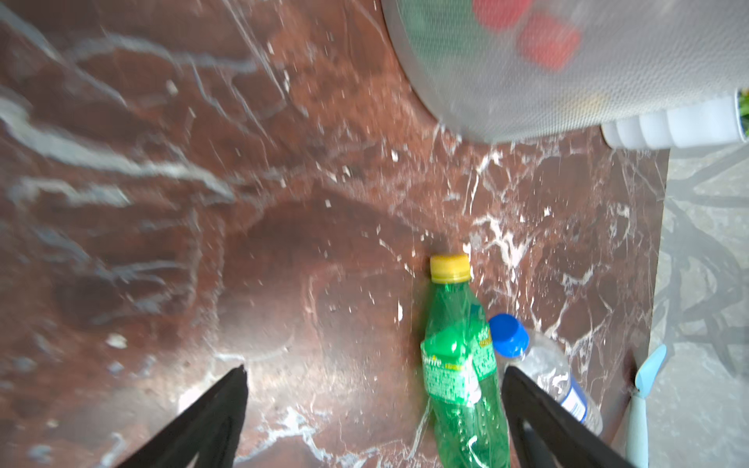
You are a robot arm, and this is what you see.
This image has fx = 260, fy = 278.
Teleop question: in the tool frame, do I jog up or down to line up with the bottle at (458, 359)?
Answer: It's down.
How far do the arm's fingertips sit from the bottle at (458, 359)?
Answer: 11.3 cm from the fingertips.
